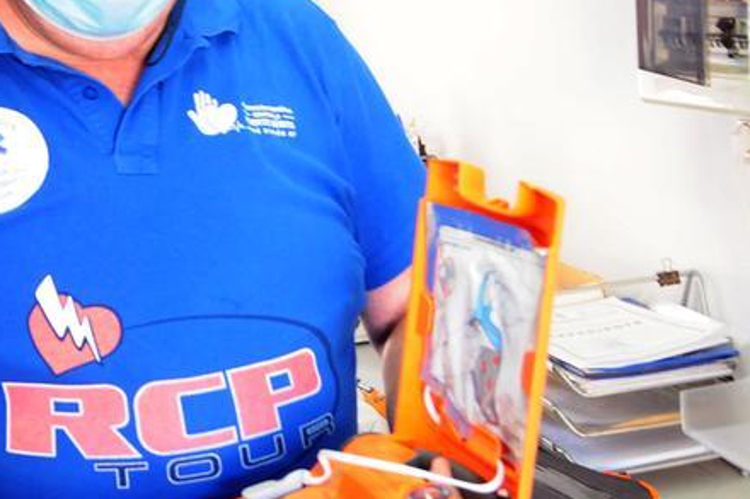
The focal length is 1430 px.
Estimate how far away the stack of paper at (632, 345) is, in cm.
196.7
